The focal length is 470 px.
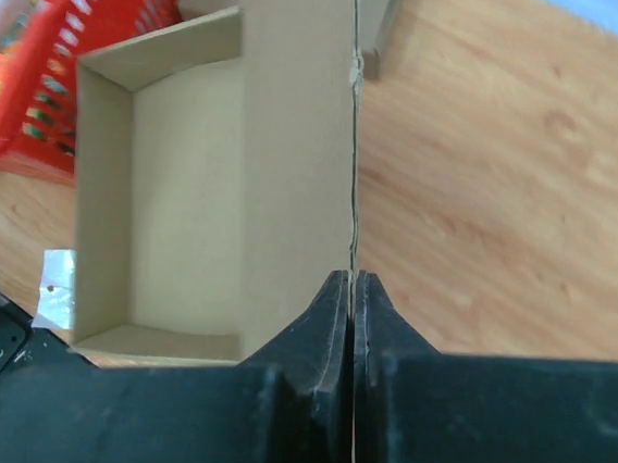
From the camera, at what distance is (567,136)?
55.2 cm

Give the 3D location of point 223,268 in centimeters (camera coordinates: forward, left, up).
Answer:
(38.8, 6.8, -3.0)

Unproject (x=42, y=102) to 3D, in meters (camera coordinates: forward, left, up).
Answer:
(0.403, 0.219, 0.107)

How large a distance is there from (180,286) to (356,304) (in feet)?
1.047

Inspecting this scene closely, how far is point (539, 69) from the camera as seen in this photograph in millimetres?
575

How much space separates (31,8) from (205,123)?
0.325m

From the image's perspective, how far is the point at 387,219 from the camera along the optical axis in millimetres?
558

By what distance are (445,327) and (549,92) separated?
32.8 centimetres

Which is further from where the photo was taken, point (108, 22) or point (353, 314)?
point (108, 22)

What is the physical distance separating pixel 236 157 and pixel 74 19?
0.187m

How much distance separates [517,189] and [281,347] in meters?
0.532

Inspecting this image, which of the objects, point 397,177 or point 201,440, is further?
point 397,177

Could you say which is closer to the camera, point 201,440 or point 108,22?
point 201,440

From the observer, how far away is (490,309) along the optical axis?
1.705 ft

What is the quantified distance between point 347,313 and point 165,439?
0.242 ft

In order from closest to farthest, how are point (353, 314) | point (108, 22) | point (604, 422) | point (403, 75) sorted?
point (604, 422) < point (353, 314) < point (108, 22) < point (403, 75)

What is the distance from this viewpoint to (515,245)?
0.531m

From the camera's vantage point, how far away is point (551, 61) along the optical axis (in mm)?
575

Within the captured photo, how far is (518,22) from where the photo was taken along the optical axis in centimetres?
59.3

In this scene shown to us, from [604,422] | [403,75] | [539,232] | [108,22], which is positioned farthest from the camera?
[403,75]

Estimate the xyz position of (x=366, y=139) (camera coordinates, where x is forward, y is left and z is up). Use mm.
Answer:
(584, -73, 116)

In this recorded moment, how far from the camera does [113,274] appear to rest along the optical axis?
414mm

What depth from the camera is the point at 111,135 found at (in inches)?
16.63
